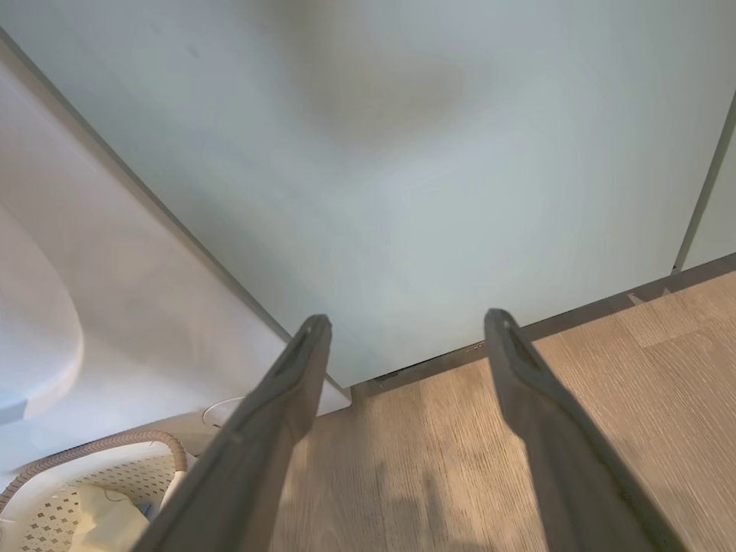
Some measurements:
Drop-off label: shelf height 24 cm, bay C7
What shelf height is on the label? 24 cm
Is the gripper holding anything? No, its two fingers are open with nothing between them.
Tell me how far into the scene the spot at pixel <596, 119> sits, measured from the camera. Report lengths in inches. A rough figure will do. The camera is 10 in from the spot at pixel <596, 119>.
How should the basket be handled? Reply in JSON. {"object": "basket", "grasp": "by the rim", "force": "gentle", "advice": "keep it level so the contents stay inside"}
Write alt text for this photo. An open gripper points at a pale panel above a wood-look floor, with a basket in the corner.
